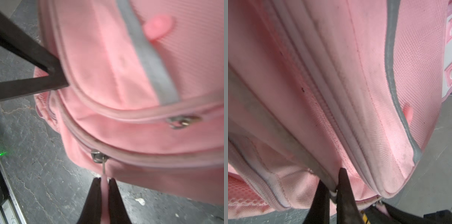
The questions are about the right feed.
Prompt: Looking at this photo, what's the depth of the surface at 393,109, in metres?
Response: 0.092 metres.

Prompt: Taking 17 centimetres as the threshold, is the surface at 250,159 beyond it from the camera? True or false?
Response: False.

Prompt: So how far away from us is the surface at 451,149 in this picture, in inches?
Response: 27.5 inches.

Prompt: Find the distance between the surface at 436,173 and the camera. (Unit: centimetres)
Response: 70.2 centimetres.

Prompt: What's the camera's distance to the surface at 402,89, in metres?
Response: 0.100 metres.

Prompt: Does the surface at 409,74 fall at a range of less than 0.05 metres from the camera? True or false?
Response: False.

